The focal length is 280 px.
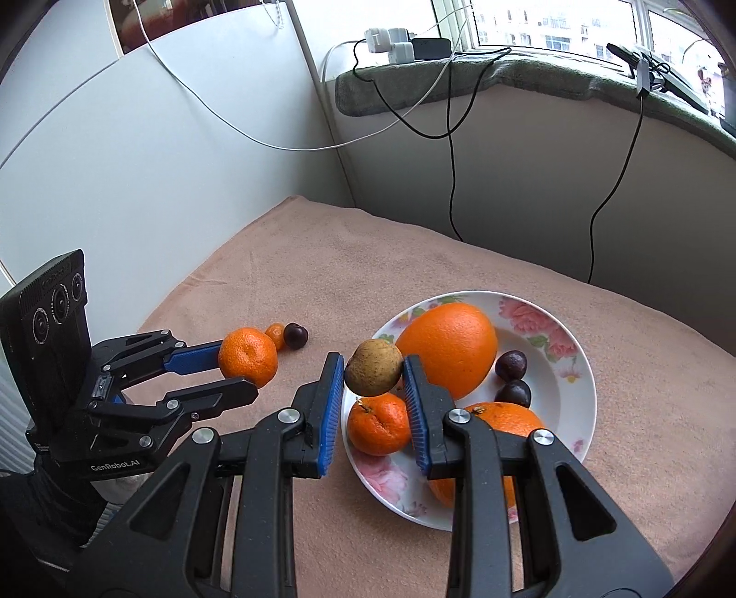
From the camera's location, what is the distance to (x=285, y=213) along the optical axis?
456 millimetres

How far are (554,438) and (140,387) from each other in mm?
428

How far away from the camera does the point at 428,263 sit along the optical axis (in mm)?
296

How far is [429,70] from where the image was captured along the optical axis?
11.64 inches

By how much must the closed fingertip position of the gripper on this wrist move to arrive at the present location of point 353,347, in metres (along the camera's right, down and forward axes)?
(-0.016, 0.014, 0.121)

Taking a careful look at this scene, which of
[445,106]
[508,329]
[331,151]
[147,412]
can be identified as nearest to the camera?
[147,412]

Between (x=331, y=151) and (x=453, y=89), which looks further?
(x=331, y=151)

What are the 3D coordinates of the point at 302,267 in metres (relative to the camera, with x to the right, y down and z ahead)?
(-0.083, -0.029, 0.345)

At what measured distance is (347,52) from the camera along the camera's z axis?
413 mm

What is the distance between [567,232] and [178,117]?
0.580m

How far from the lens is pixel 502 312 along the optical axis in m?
0.206

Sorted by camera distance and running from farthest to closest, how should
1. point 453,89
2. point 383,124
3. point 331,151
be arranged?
1. point 331,151
2. point 383,124
3. point 453,89

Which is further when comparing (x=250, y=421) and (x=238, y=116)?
(x=238, y=116)

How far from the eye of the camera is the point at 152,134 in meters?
0.264

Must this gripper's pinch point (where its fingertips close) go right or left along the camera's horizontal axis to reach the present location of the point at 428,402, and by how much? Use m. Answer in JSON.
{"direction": "right", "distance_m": 0.018}

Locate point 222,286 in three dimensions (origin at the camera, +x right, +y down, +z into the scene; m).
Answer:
(-0.211, -0.007, 0.368)

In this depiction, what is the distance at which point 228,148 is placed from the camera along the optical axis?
37.0 centimetres

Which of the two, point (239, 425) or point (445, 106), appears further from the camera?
point (445, 106)

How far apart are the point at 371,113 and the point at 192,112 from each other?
0.292 meters

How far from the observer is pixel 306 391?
94mm

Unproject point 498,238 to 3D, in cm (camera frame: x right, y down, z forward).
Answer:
(20.7, -8.4, 41.6)

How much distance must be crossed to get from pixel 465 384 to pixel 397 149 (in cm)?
40.4

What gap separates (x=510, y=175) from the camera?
330mm

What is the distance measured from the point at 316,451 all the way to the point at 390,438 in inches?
3.48

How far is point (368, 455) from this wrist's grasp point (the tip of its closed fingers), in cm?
7.5

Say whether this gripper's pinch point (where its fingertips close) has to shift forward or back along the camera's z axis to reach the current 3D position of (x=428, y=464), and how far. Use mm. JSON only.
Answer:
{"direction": "back", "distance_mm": 64}

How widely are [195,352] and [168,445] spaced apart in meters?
0.073
